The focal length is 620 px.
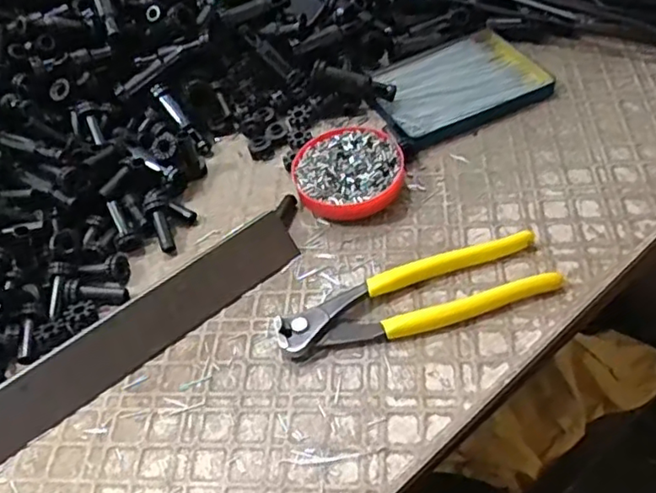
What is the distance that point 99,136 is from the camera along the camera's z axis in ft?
1.571

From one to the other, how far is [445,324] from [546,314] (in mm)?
58

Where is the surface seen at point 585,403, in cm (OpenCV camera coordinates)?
(39.3, 23.9, 95.6)

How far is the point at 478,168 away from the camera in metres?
0.453

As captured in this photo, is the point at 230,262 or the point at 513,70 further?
the point at 513,70

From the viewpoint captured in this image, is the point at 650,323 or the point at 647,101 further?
the point at 650,323

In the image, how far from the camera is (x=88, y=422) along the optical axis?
14.00 inches

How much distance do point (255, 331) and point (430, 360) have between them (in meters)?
0.107

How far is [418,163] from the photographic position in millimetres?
464

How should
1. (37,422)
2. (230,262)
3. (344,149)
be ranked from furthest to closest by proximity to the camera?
(344,149) → (230,262) → (37,422)

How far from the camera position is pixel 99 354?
370mm

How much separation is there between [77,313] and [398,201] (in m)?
0.227

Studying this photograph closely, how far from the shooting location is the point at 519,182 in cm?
43.8

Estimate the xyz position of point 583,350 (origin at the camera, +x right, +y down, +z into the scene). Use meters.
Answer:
(0.377, 0.153, 0.924)

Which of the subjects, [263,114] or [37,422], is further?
[263,114]

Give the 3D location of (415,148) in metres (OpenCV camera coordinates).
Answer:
(0.065, -0.073, 0.466)

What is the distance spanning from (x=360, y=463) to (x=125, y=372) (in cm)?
15.3

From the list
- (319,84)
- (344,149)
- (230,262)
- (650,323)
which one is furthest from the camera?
(650,323)

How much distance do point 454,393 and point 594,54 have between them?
355mm

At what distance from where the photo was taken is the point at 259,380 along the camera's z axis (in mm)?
360

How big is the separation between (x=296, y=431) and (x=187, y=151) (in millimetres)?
240

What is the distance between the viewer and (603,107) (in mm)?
485

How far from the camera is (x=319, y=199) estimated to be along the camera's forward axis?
1.399ft
